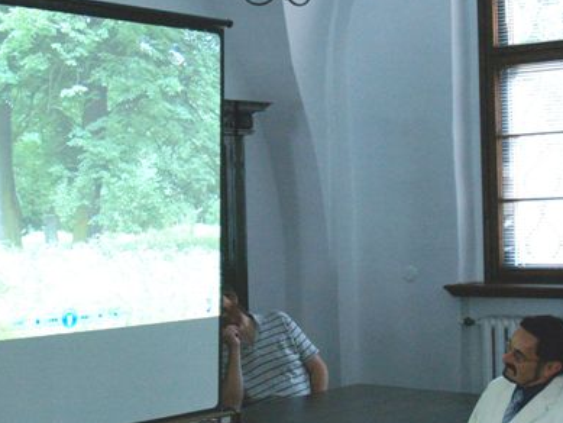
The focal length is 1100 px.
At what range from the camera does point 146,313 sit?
3911 mm

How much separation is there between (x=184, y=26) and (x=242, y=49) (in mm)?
2258

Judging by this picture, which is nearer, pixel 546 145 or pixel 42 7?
pixel 42 7

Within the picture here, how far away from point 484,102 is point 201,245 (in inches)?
106

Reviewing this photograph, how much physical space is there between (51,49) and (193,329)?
115 centimetres

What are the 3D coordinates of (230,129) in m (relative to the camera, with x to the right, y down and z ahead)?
(-0.28, -0.45, 6.06)

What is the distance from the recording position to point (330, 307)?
6.66 m

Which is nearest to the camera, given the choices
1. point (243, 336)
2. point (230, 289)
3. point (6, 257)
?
point (6, 257)

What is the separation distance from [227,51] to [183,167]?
2461mm

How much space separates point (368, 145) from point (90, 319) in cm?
326

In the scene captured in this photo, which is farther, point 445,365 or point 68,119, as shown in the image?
point 445,365

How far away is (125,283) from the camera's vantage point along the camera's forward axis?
3.84 metres

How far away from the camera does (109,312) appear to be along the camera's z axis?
377 centimetres

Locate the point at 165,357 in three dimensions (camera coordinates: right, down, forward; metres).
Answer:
(-0.42, 0.53, 3.98)

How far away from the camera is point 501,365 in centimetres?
606

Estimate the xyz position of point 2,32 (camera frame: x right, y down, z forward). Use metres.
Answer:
(-0.90, -0.58, 3.56)

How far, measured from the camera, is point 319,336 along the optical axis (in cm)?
663

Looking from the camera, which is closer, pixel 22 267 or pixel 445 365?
pixel 22 267

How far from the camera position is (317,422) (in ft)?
13.3

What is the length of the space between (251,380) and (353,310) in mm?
1943

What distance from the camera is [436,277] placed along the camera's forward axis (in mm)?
6389

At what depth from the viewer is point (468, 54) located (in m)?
6.35

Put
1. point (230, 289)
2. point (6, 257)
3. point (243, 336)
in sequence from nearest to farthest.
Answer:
1. point (6, 257)
2. point (243, 336)
3. point (230, 289)
